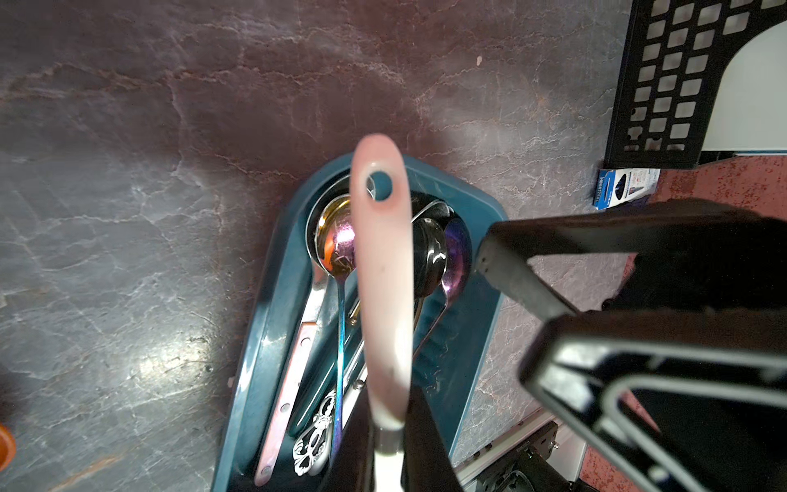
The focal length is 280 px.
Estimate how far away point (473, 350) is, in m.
0.208
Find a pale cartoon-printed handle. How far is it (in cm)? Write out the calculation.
Location: (381, 219)
Edge pixels: (376, 134), (394, 430)
Size in pixels = √((394 − 376)² + (430 − 134)²) = 297 px
Real size ≈ 7.4 cm
Distance from the camera = focal length × real size ÷ size in pixels = 280 × 7.4 ÷ 297 = 7.0 cm
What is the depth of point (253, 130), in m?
0.152
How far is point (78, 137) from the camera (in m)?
0.118
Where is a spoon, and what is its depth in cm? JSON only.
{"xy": [457, 234], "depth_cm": 19.9}
